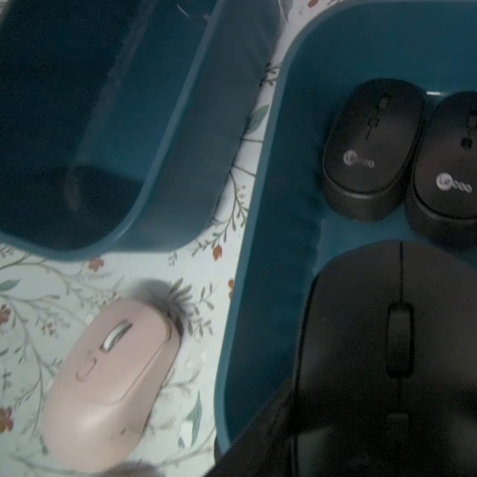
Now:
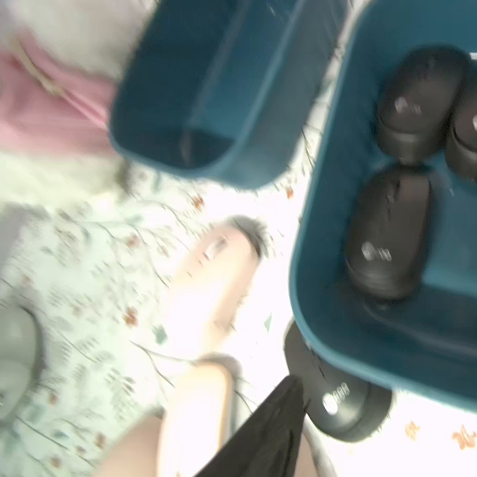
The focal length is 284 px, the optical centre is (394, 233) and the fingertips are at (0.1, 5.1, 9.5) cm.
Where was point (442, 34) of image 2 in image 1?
[396, 66]
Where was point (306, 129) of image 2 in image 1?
[236, 173]
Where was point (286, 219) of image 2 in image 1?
[216, 285]
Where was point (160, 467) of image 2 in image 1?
out of view
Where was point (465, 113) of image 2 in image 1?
[426, 167]
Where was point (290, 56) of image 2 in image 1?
[205, 86]
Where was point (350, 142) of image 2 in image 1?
[291, 199]
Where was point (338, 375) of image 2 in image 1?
out of view
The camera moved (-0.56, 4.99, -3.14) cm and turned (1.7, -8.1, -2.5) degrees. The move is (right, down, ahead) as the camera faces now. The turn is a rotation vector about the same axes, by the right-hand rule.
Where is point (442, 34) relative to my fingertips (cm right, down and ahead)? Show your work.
Same point in image 1: (396, 66)
Lens distortion: small, but non-square pixels can throw off triangulation
Estimated depth ≈ 24.1 cm
Right of the camera ≈ 4.1 cm
Down from the camera ≈ -15.8 cm
From the fingertips = (right, down, depth) - fingertips = (4.1, -15.8, 24.1) - (0.1, 5.1, 9.5) = (4.0, -20.9, 14.6) cm
Is that point where the fingertips would close? no
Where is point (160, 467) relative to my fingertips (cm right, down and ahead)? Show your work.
Same point in image 1: out of view, so can't triangulate
Estimated depth ≈ 22.1 cm
Right of the camera ≈ -18.3 cm
Down from the camera ≈ 17.0 cm
From the fingertips = (right, down, depth) - fingertips = (-18.3, 17.0, 22.1) - (0.1, 5.1, 9.5) = (-18.4, 11.9, 12.6) cm
Is that point where the fingertips would close? no
